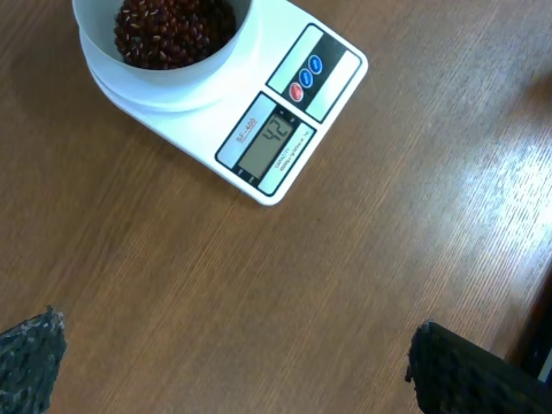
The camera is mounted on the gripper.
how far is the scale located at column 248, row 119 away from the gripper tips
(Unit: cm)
Around 22.6 centimetres
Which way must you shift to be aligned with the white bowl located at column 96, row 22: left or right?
Left
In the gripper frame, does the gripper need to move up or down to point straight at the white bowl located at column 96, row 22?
Up
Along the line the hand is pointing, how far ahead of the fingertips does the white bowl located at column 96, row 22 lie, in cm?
Around 22.0 centimetres
